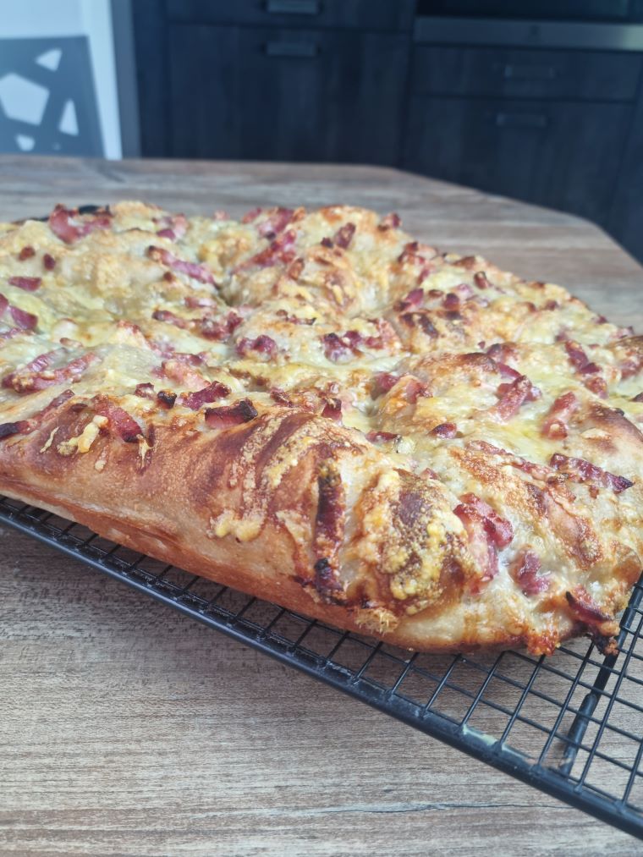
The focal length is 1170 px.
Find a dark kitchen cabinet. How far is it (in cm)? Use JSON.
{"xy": [286, 92], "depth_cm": 293.3}
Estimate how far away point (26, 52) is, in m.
2.88
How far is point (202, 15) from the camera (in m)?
2.83
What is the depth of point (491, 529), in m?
1.51
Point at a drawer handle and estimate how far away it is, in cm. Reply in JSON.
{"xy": [521, 120], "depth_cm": 299.2}
